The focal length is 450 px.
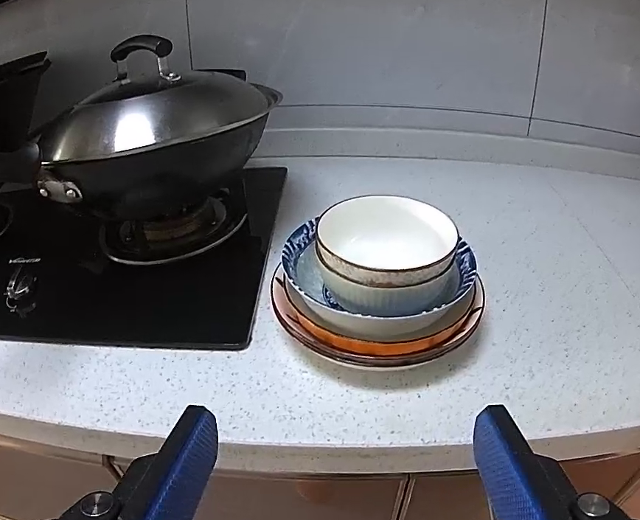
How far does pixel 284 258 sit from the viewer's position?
406 mm

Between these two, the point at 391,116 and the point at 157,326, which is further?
the point at 391,116

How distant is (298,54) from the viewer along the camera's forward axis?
0.720 metres

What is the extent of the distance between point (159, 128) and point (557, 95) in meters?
0.691

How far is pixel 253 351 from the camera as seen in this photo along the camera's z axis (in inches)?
16.36

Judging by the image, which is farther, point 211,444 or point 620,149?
point 620,149

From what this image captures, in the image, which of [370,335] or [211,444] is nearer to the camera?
[211,444]

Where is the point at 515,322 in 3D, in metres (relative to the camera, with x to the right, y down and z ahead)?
(0.202, 0.063, 0.435)

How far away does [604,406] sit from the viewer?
0.340 meters

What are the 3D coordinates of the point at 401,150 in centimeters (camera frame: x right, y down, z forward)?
(14.5, -20.0, 79.6)

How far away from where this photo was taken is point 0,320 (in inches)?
17.65

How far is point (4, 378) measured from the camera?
0.382 metres

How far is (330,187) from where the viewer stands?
0.689 m

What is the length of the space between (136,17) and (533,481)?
84.3 cm

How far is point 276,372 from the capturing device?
0.394 meters

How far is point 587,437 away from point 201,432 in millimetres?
361

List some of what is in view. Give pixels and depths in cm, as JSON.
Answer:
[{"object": "blue-patterned bowl", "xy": [385, 326], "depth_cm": 34.1}, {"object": "white bowl", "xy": [388, 243], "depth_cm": 36.9}, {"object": "lidded wok", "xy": [155, 147], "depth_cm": 39.4}, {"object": "black gas stove", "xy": [73, 278], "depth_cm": 51.1}, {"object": "white countertop", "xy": [562, 317], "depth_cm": 44.0}]

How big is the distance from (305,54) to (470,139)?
32.8cm
